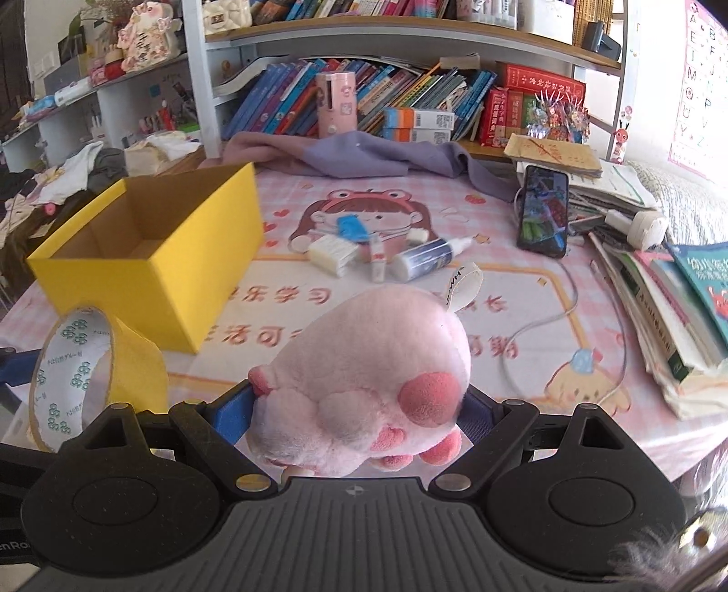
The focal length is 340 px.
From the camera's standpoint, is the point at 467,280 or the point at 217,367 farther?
the point at 217,367

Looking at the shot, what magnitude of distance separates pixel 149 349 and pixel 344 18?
70.5 centimetres

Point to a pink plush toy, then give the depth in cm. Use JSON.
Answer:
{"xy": [364, 364], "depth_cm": 10.6}

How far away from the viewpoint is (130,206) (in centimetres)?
44.4

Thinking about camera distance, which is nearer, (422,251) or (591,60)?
(422,251)

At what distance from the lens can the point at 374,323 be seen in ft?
0.362

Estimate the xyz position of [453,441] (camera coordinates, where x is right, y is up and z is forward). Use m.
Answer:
(0.041, -0.056, 0.125)

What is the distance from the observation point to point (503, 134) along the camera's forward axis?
2.248 ft

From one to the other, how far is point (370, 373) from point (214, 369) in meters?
0.249

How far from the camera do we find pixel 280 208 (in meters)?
0.545

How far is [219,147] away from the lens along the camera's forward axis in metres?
0.716

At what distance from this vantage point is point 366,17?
0.503 m

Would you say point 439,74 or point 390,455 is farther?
point 439,74

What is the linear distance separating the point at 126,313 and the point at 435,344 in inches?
12.58

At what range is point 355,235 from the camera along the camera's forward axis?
444 mm

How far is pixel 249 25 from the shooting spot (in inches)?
21.18

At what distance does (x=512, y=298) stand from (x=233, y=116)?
0.796 m

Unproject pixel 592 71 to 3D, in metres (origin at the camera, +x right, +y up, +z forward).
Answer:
(0.647, 0.625, 0.579)
